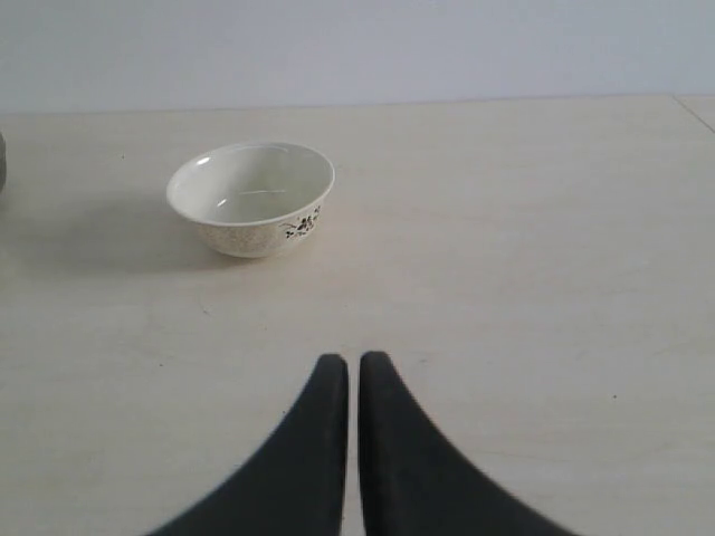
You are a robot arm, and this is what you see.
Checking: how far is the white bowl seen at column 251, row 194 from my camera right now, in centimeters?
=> 47.4 cm
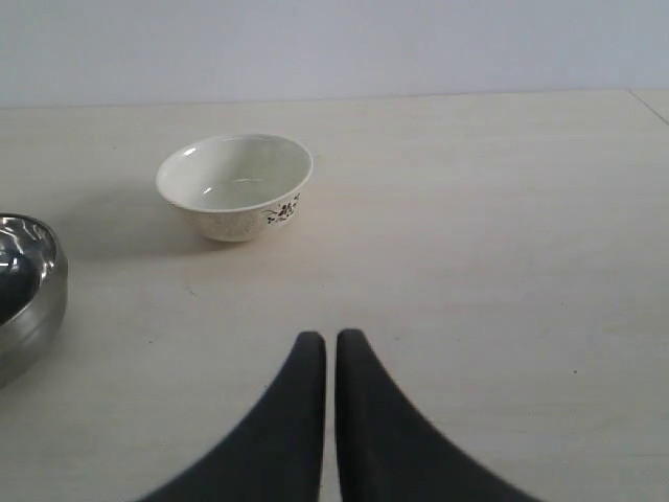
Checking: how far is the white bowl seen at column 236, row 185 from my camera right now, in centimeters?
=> 47.3 cm
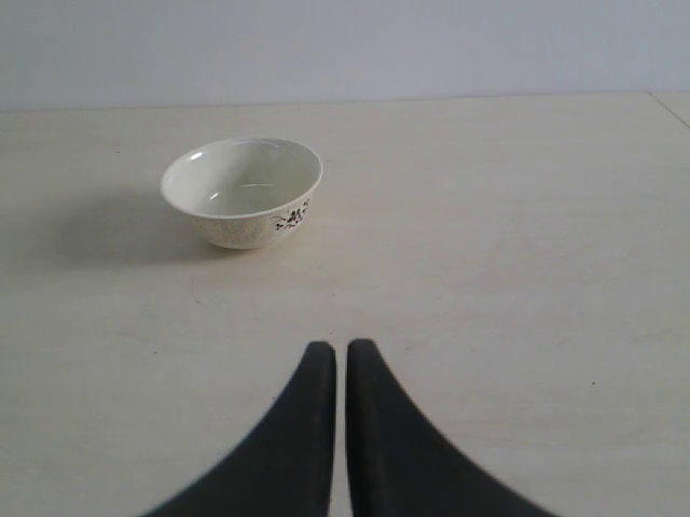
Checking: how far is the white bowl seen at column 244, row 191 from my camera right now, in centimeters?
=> 47.3 cm
